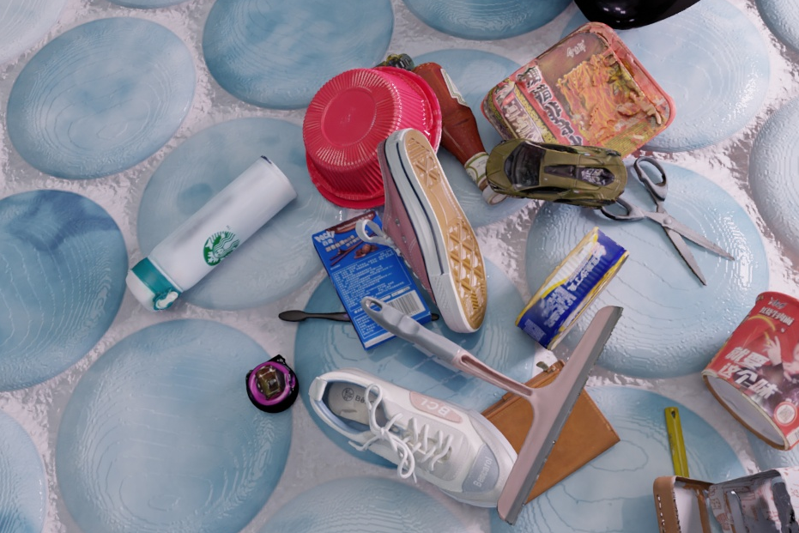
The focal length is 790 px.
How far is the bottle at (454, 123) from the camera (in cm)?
98.2
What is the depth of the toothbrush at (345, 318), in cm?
92.2
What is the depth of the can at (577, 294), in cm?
87.7
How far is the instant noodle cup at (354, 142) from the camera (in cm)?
96.3
